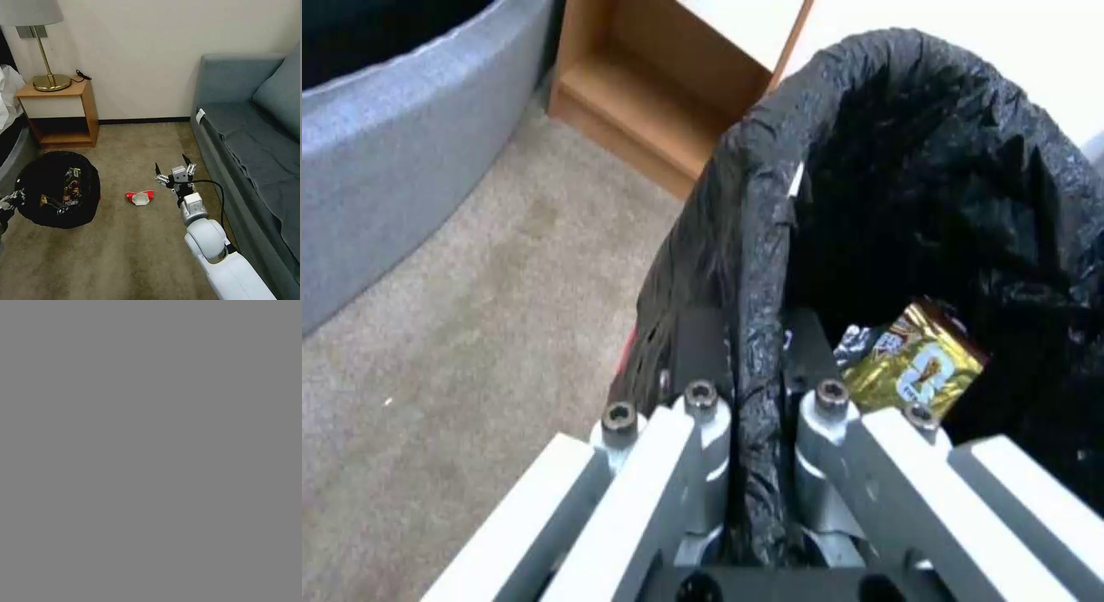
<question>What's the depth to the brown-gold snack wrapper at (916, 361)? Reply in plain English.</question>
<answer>The distance between the camera and the brown-gold snack wrapper at (916, 361) comes out to 24.6 centimetres.</answer>
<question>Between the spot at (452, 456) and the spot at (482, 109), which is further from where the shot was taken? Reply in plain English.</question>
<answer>Checking the spot at (482, 109) against the spot at (452, 456), the farther from the camera turns out to be the spot at (482, 109).</answer>
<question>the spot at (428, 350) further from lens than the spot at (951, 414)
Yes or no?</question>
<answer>yes</answer>
